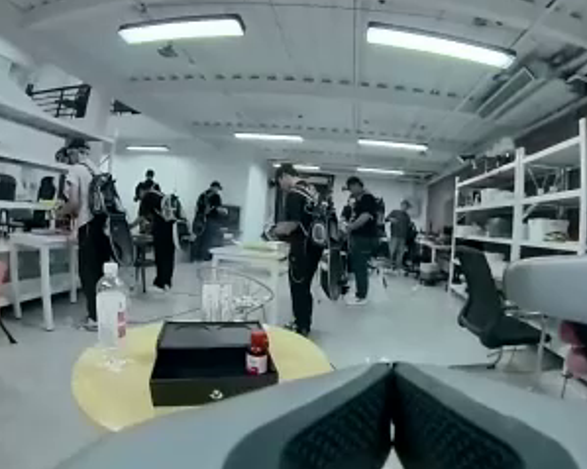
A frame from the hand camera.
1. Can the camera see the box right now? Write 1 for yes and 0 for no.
1
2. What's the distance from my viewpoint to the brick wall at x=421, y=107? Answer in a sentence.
I can't see the brick wall here.
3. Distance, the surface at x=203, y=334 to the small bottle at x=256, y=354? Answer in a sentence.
My estimate is 0.16m.
